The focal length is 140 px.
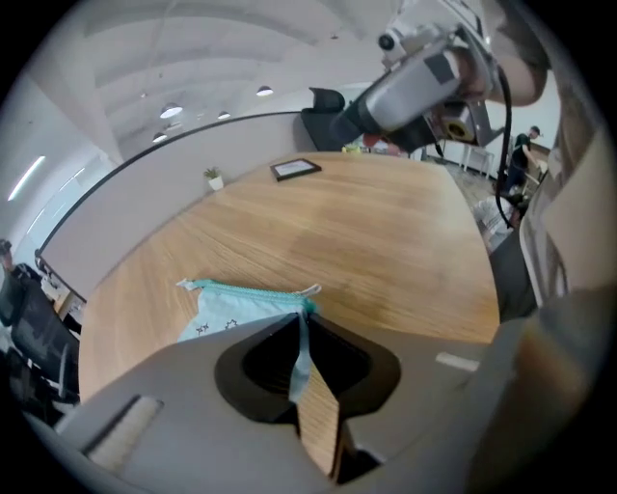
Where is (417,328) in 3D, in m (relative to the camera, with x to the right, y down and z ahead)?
(0.110, 0.082, 0.109)

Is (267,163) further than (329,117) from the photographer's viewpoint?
No

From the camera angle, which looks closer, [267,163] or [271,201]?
[271,201]

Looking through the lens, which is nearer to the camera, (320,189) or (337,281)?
(337,281)

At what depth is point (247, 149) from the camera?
0.584 metres

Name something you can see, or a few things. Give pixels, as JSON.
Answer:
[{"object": "zipper", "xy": [251, 290]}]

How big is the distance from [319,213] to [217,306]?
8.63 inches

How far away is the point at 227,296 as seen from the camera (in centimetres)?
14.7

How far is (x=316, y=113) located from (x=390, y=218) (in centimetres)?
93.4

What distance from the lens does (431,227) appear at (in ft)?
0.654

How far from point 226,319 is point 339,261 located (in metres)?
0.150

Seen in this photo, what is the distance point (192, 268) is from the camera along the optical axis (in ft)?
0.701

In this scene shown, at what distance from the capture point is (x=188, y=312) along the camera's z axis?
0.155m

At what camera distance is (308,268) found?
0.183 m

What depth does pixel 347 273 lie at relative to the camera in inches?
6.67

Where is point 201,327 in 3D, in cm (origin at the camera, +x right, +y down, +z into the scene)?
(-11.9, 9.6, 13.3)

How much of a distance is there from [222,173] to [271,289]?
0.598 metres

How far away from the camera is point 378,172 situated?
397 millimetres
